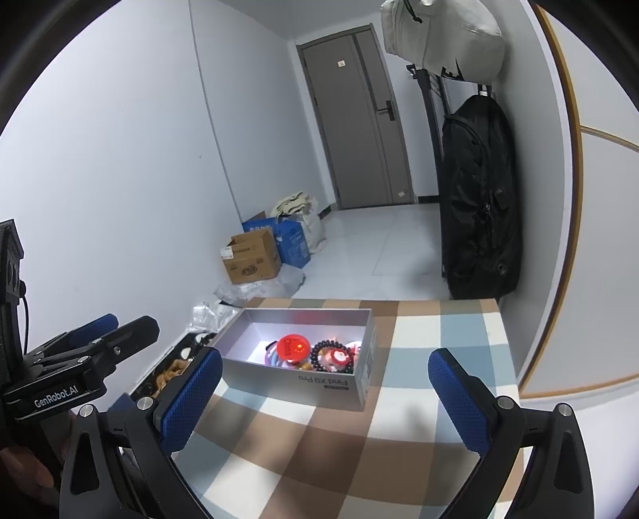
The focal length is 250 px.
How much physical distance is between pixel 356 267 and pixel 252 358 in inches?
45.78

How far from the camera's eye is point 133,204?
84.4cm

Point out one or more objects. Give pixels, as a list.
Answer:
- dark bead bracelet (331,353)
- white bag (440,35)

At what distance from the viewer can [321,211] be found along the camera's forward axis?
2578 millimetres

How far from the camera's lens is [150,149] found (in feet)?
2.913

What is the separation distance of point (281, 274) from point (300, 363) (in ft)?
3.460

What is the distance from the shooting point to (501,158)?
12.93 inches

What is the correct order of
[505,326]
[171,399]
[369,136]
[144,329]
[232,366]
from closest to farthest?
[171,399]
[144,329]
[232,366]
[505,326]
[369,136]

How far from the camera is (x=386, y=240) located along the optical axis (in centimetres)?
171.0

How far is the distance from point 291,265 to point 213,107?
1140 millimetres

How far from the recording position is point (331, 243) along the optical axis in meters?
1.889

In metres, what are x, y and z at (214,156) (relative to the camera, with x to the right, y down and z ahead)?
(-0.616, -0.610, 1.268)

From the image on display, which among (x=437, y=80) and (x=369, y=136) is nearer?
(x=437, y=80)

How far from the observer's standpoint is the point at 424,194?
2342 mm

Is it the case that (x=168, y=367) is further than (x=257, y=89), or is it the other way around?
(x=257, y=89)

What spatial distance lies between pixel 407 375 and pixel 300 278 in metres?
1.154

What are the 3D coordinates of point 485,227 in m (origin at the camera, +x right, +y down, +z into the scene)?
(0.311, -0.066, 0.386)

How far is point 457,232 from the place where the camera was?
44.4cm
